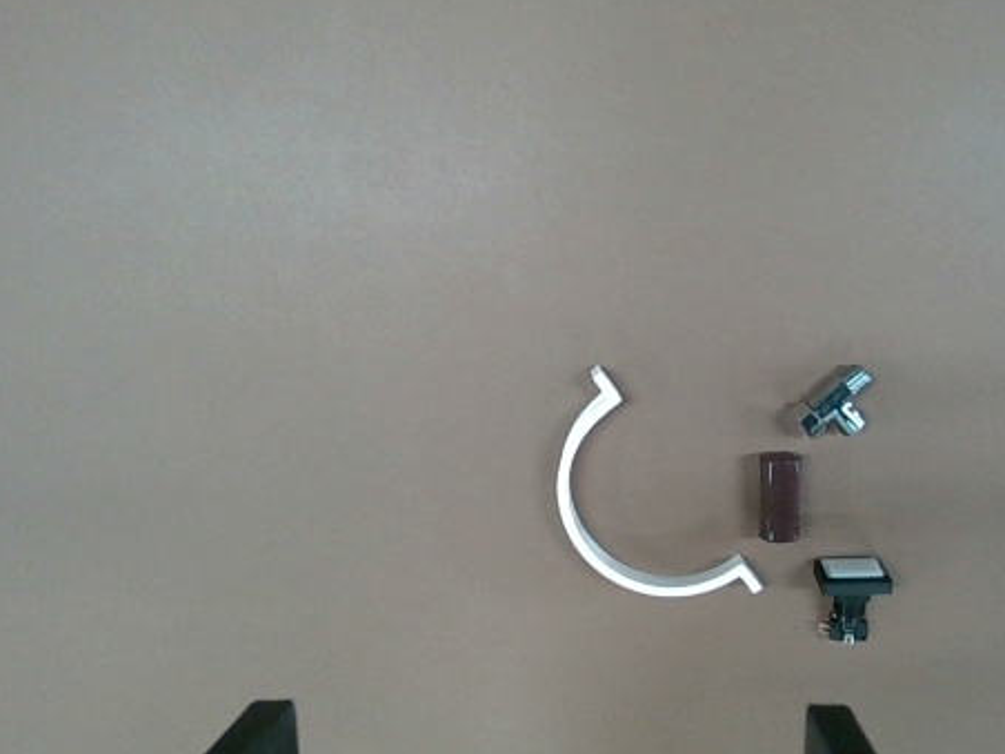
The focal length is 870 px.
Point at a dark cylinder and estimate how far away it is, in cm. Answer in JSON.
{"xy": [779, 528], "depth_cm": 61.1}
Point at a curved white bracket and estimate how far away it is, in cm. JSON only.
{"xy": [728, 572], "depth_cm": 62.5}
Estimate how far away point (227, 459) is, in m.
0.638
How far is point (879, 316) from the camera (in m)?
0.608
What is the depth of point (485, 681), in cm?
67.0
